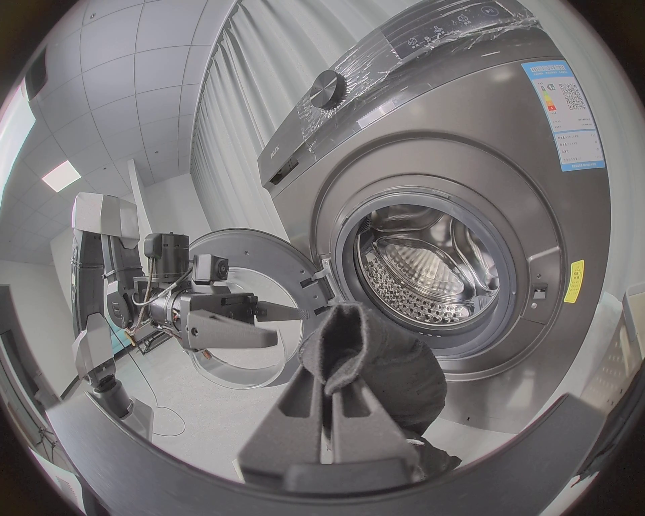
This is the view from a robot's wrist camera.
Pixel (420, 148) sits 17 cm from the camera.
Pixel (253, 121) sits 108 cm from the camera.
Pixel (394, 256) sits 59 cm from the camera.
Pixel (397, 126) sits 17 cm from the camera.
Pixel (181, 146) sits 248 cm from the camera.
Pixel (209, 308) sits 14 cm from the camera.
